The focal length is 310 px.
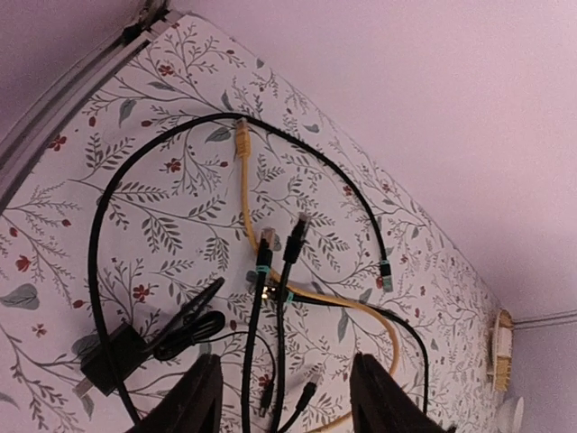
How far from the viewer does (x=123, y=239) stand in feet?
0.716

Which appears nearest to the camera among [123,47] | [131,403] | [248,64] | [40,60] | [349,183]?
[131,403]

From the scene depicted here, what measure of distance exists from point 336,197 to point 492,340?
60.3 cm

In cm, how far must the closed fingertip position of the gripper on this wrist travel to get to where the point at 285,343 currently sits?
19.1

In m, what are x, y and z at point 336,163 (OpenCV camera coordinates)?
(0.066, -0.063, 0.392)

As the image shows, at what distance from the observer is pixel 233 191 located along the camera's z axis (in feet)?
0.952

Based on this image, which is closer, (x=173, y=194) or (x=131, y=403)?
(x=131, y=403)

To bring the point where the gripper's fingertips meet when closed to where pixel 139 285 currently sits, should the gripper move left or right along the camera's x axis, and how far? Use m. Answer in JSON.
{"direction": "left", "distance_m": 0.114}

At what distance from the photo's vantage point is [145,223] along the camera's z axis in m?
0.233

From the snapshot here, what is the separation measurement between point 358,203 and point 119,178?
29.2 cm

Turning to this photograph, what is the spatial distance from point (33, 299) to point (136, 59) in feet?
0.784

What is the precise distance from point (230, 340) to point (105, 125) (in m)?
0.216

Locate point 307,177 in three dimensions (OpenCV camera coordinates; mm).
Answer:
(26, -41, 355)

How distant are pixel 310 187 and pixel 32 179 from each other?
0.283 m

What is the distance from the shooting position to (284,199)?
0.325 m

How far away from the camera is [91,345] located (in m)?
0.182

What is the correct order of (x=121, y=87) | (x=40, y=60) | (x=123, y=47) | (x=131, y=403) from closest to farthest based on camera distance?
(x=131, y=403) → (x=40, y=60) → (x=121, y=87) → (x=123, y=47)

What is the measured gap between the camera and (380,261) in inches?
15.60

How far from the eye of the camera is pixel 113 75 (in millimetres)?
242

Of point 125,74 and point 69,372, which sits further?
point 125,74

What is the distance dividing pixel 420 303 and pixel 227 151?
363mm

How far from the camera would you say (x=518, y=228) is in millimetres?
449

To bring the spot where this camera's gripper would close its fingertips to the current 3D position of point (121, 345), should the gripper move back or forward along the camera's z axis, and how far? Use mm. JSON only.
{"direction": "forward", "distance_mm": 76}

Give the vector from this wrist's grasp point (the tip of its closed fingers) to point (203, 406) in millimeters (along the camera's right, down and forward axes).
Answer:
(-24, 5, -18)

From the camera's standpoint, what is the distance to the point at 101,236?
208 millimetres

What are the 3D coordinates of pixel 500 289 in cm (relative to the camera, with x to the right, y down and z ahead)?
(55.4, 19.7, 64.3)

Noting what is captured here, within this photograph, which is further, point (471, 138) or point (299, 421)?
point (471, 138)
